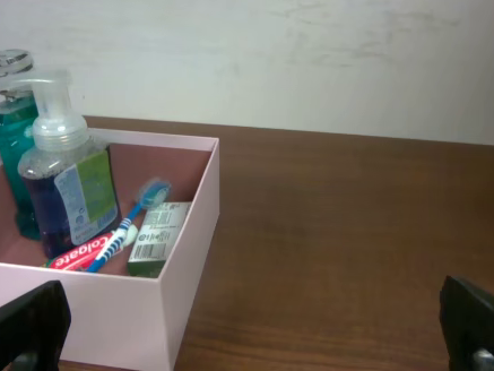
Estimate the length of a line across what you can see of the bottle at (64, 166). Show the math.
Real size: about 15.4 cm
Edges: (38, 71), (86, 241)
Size in the image = sqrt((86 - 38)^2 + (241 - 71)^2) = 177 px
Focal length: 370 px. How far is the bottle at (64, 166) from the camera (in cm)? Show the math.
Distance from the camera = focal length * real size / size in the image = 370 * 15.4 / 177 = 32.2 cm
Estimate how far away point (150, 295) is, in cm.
21.1
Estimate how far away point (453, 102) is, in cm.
57.8
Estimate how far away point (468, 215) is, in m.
0.426
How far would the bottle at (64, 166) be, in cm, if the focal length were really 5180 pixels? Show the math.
Distance from the camera = focal length * real size / size in the image = 5180 * 15.4 / 177 = 450.7 cm
